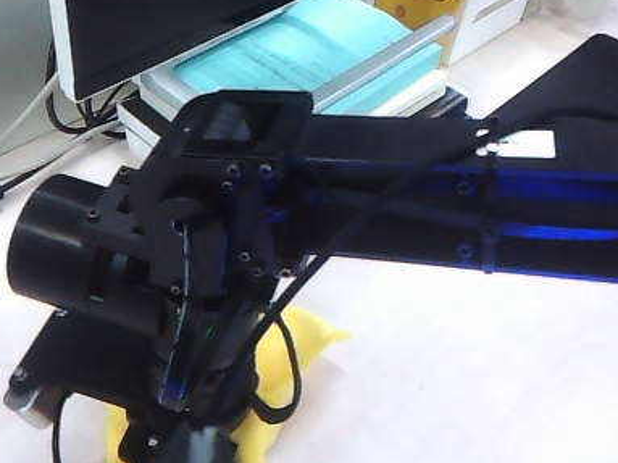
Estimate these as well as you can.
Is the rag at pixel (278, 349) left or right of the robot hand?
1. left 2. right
2
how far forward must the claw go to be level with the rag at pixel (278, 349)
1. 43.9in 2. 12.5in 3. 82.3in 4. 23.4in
2
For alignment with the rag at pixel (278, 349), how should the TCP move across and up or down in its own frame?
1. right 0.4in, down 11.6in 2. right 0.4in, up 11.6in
1
